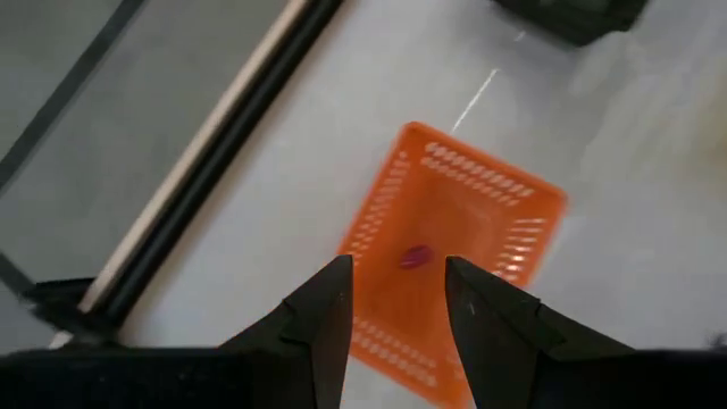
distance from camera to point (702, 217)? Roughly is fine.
0.27 metres
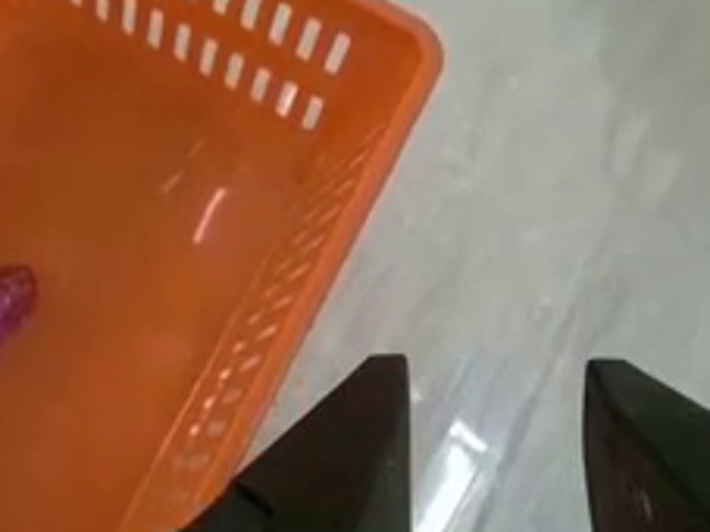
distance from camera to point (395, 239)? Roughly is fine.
0.26 metres
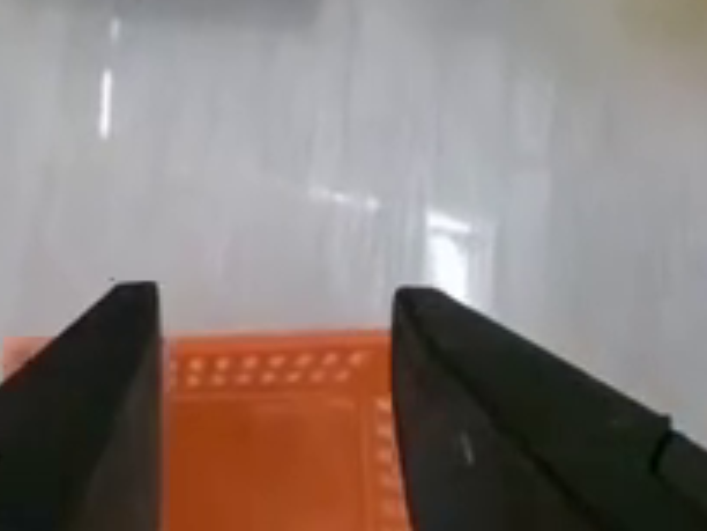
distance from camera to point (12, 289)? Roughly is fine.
0.33 metres
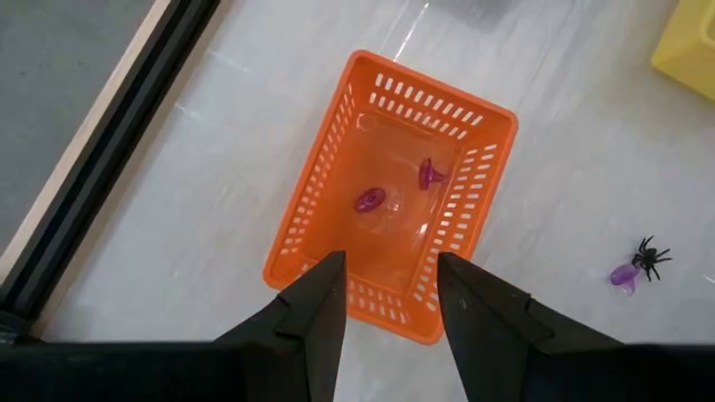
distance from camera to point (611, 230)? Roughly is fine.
0.29 metres
